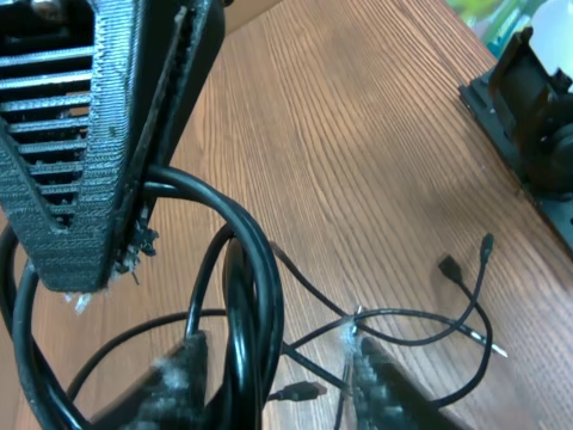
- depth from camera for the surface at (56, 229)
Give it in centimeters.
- about 8.6 centimeters
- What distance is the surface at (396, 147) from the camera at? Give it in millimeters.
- about 473 millimeters
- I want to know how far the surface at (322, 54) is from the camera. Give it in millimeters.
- about 607 millimeters
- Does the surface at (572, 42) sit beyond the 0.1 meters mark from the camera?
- yep
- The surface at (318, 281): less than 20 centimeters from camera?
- nope
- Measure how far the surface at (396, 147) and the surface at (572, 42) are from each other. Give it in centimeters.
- about 26.0 centimeters
